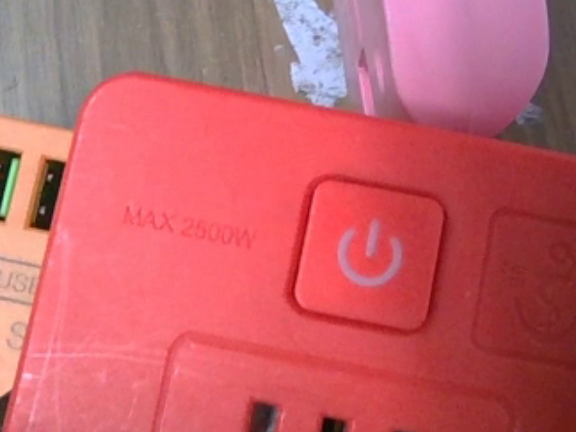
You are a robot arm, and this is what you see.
From the gripper's perspective, how far above or below its aim is the red cube socket at x=347, y=352? Answer: Up: 3.1 cm
In which direction and by how much should the end effector translate sideways to align with the red cube socket at x=347, y=352? Answer: Right: 0.3 cm
